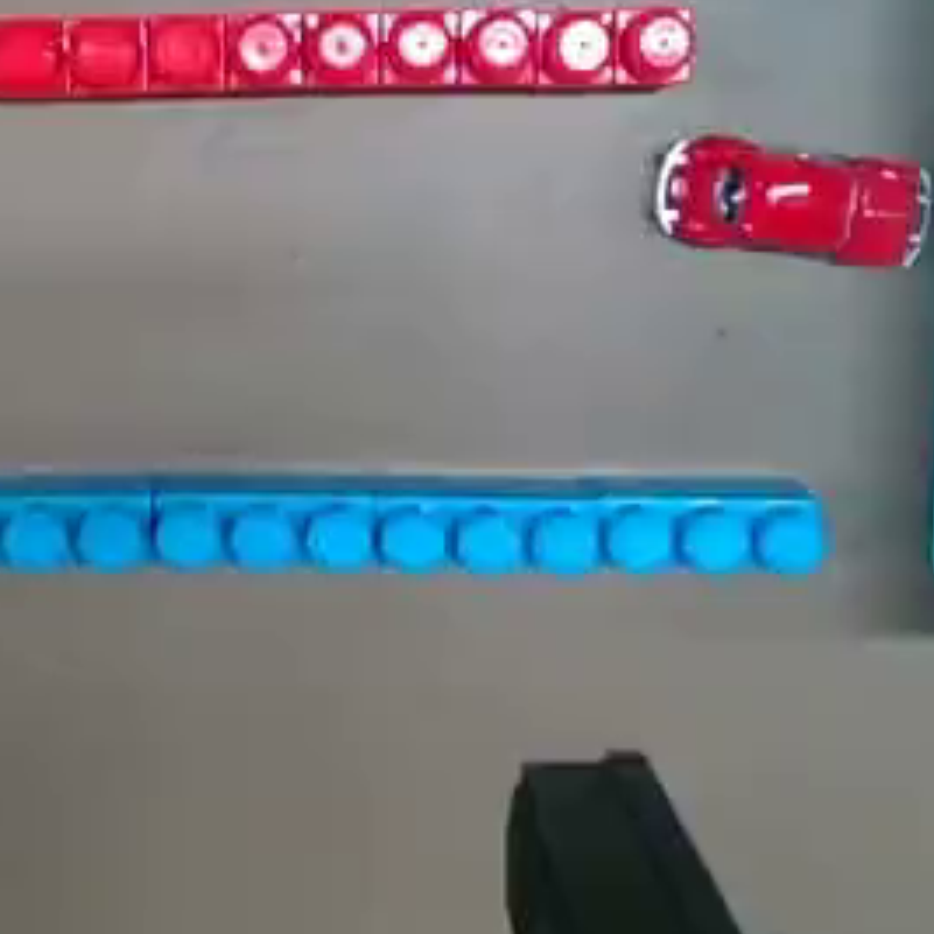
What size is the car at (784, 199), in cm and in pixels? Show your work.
Actual size: about 11.3 cm
Opposite edges: (654, 182), (928, 218)
Size in the image = sqrt((928 - 654)^2 + (218 - 182)^2) = 276 px
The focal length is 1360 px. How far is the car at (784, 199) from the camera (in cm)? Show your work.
Depth = focal length * actual size / size in the image = 1360 * 11.3 / 276 = 55.7 cm
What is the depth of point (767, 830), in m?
0.639
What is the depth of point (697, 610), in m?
0.620
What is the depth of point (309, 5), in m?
0.576
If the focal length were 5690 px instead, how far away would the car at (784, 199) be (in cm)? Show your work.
Depth = focal length * actual size / size in the image = 5690 * 11.3 / 276 = 233.0 cm
